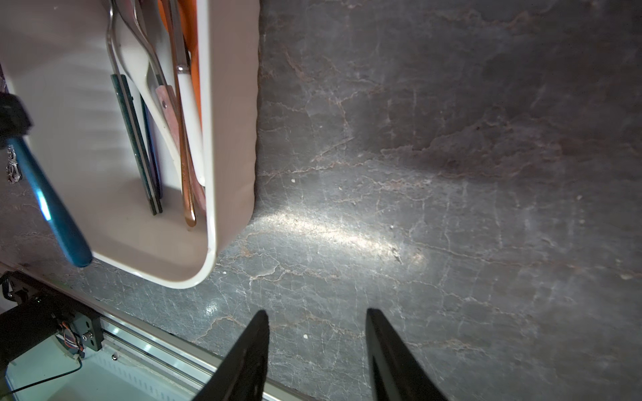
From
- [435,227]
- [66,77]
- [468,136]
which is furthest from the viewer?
[66,77]

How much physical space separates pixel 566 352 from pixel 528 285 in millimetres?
54

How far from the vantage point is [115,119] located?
0.700ft

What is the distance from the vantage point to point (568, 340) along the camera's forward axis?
0.499 feet

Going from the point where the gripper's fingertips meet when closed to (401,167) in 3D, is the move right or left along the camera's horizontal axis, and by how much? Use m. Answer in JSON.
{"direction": "right", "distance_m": 0.057}

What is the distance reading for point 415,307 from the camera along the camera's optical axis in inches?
7.05

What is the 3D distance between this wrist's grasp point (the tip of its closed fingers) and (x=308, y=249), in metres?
0.10

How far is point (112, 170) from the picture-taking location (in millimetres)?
219

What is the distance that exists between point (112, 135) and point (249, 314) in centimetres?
21.3

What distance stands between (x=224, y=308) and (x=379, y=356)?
0.721ft

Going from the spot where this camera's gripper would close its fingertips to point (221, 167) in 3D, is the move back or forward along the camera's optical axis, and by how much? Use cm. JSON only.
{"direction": "forward", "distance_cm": 3.2}

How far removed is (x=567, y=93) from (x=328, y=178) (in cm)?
14.0

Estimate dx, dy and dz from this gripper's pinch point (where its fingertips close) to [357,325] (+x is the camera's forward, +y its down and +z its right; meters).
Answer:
(0.106, 0.056, 0.035)

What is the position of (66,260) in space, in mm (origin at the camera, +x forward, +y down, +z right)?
(325, 84, -363)

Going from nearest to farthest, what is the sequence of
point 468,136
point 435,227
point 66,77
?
point 468,136
point 435,227
point 66,77

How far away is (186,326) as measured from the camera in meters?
0.28

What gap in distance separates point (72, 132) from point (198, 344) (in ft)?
0.82

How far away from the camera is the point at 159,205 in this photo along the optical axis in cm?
21.8

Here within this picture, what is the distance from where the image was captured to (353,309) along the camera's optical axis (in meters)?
0.20

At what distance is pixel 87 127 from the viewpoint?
198mm

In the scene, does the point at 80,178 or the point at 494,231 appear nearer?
the point at 494,231

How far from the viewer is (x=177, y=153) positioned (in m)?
0.20

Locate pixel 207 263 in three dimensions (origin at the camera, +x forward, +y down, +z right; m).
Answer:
(0.140, 0.038, -0.068)

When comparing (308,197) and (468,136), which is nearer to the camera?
(468,136)

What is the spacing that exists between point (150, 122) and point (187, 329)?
232 millimetres

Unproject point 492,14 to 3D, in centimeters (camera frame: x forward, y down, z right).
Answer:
(11.9, -9.1, 9.3)

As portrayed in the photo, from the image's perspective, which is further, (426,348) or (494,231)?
(426,348)
